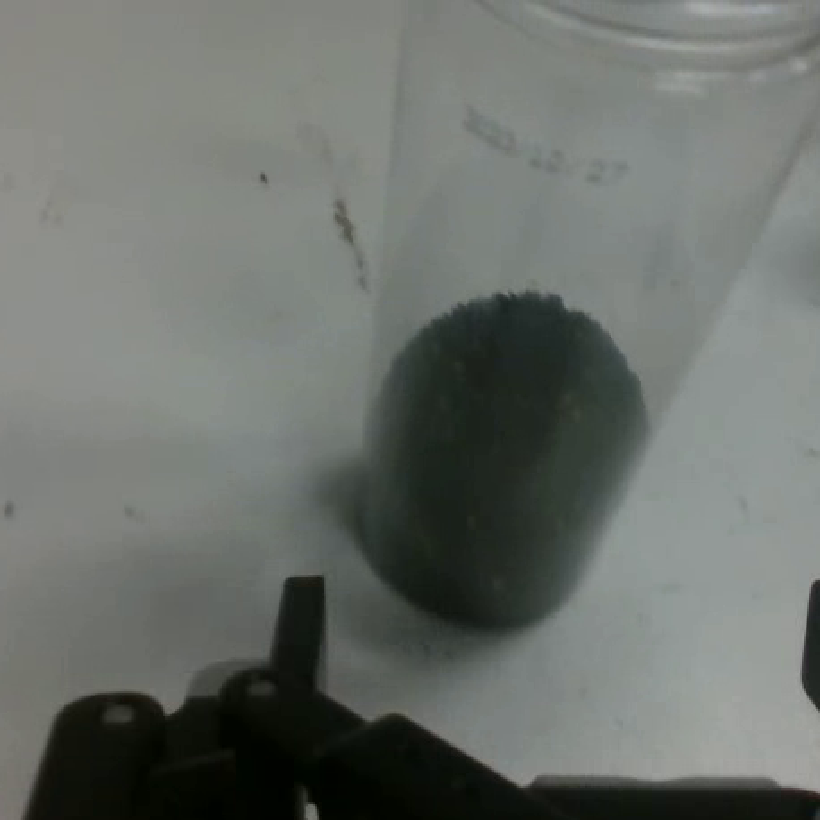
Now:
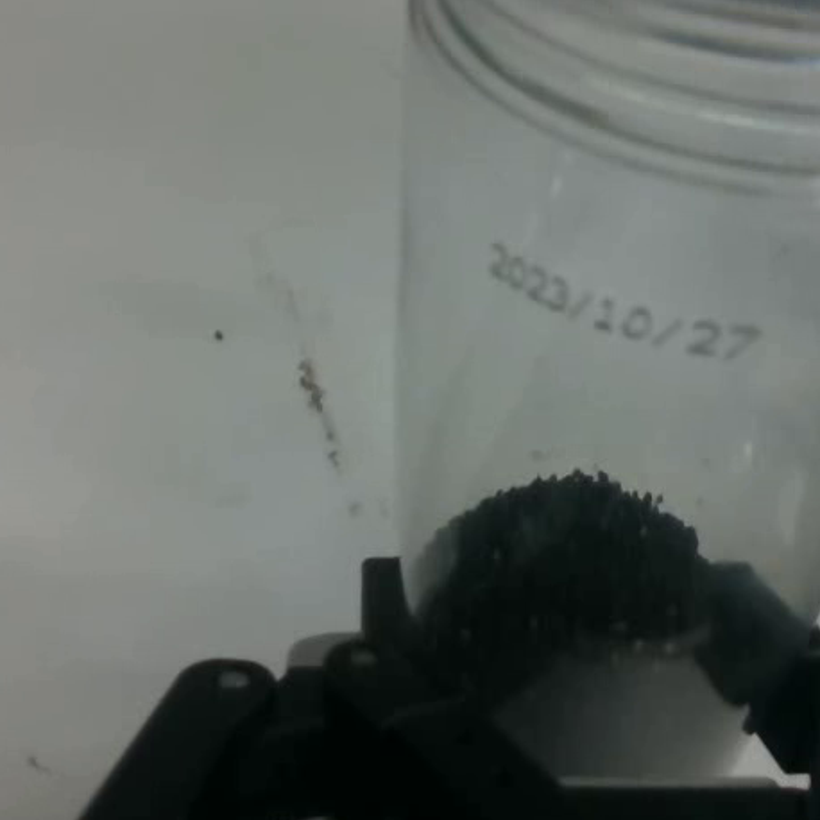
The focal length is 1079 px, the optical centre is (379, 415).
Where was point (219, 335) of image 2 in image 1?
[263, 178]
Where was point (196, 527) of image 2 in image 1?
[247, 339]
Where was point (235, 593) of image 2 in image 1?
[280, 391]
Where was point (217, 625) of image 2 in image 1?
[266, 415]
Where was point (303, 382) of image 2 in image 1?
[337, 218]
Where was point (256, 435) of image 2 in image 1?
[297, 265]
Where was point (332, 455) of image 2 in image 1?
[361, 280]
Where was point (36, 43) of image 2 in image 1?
out of view
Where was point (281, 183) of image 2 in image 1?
[317, 39]
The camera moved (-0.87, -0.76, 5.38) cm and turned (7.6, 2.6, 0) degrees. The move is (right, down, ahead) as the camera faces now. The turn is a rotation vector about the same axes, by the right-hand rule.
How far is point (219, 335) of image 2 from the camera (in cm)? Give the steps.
Match in image 1: (263, 178)
Lens distortion: small
Corrected for the turn = (263, 178) rotated by (-7.6, -2.6, 0) degrees = (216, 324)
Shift in y = 324 - 335 = -11 px
Pixels from centre = 324 - 415 = -91 px
Depth = (focal length · move down - pixels from centre · move ahead) / shift = (1079 · (-0.76) - (-91) · 5.38) / (-11) = (-820.04 - (-489.58)) / (-11) = -330.46 / (-11) = 30.0 cm
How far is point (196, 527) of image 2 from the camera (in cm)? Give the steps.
Match in image 1: (247, 339)
Lens distortion: small
Corrected for the turn = (247, 339) rotated by (-7.6, -2.6, 0) degrees = (197, 482)
Shift in y = 482 - 527 = -45 px
Pixels from centre = 482 - 415 = 67 px
Depth = (focal length · move down - pixels from centre · move ahead) / shift = (1079 · (-0.76) - 67 · 5.38) / (-45) = (-820.04 - 360.46) / (-45) = -1180.5 / (-45) = 26.2 cm
